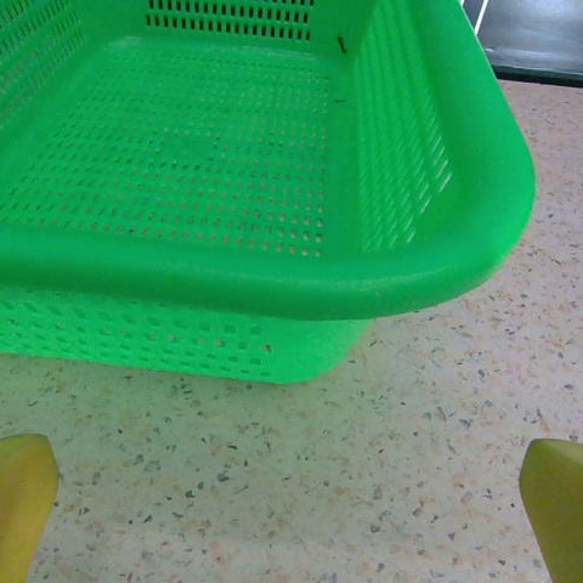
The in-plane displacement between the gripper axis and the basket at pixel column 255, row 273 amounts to 0.006 meters to the left and 0.033 meters up.
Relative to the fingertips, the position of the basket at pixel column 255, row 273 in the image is higher.
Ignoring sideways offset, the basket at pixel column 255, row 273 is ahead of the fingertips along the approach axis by 0.018 meters.
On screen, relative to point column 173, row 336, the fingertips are lower.
